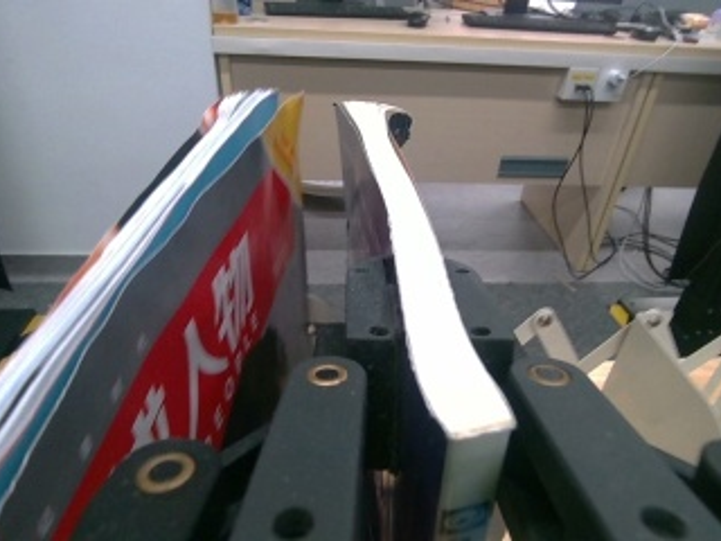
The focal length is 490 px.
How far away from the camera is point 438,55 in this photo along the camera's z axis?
4.159 feet

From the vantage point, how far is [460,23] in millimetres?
1403

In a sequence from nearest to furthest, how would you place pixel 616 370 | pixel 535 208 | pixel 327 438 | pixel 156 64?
pixel 327 438 → pixel 616 370 → pixel 156 64 → pixel 535 208

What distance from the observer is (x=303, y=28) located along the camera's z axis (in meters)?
1.273

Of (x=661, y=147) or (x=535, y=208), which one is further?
(x=535, y=208)

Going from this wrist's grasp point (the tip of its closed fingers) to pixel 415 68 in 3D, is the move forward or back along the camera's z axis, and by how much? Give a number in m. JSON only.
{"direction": "forward", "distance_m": 1.181}

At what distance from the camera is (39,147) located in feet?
4.430

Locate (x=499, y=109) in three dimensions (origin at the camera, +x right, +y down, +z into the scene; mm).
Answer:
(389, -453, 1375)

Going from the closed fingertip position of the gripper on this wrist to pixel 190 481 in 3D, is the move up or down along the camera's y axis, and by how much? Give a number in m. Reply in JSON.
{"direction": "down", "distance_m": 0.017}

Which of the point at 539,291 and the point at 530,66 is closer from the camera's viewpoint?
the point at 530,66

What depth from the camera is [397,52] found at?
1255 mm

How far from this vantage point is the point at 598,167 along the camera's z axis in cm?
150.4

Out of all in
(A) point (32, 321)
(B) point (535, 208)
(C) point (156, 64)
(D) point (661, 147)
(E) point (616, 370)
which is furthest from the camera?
(B) point (535, 208)

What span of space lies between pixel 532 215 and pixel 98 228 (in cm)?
164.2

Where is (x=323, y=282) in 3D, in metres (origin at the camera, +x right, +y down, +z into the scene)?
(-0.122, 0.040, 1.599)

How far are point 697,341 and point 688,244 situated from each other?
0.276 m

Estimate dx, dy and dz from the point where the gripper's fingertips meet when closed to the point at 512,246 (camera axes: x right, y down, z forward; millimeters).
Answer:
(565, -97, 1736)

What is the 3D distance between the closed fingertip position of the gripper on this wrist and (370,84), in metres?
1.303

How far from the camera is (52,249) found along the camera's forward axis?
1540mm

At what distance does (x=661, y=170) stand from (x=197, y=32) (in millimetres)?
1414

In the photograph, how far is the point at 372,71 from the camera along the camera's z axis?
4.241 ft

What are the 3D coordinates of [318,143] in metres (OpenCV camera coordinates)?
(-0.120, -0.365, 1.403)

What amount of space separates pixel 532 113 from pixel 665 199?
2.657ft

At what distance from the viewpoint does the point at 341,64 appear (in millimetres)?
1277

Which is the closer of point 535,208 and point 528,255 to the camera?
point 528,255

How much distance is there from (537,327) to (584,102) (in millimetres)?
1311

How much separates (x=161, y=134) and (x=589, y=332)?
137.2 cm
